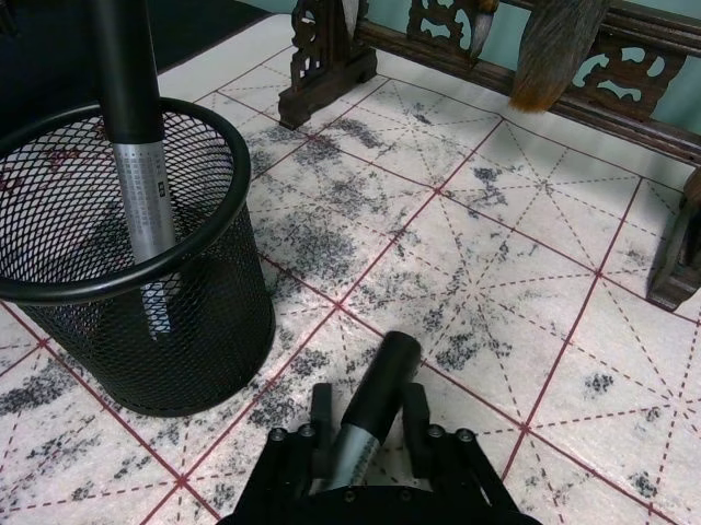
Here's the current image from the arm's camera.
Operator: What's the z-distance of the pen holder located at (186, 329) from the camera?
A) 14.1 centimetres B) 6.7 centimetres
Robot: A
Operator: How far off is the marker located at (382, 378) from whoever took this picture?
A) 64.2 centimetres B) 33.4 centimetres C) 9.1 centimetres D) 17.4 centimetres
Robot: D
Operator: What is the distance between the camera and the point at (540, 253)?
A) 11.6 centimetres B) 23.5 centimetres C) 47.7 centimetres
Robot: B
